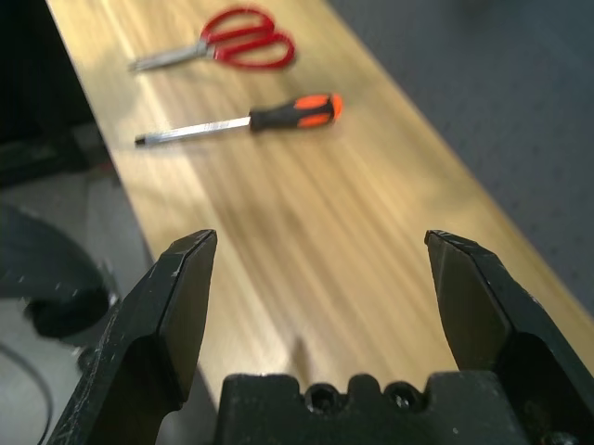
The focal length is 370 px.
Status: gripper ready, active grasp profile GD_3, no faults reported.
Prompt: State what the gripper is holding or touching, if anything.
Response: The gripper is open and isn't holding anything.

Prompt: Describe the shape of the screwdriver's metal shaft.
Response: The shaft is long, thin and straight.

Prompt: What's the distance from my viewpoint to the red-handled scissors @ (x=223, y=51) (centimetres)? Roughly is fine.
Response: 36 cm

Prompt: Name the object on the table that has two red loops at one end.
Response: A pair of scissors

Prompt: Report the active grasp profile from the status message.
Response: GD_3

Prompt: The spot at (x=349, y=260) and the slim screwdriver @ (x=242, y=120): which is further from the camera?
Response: The slim screwdriver @ (x=242, y=120)

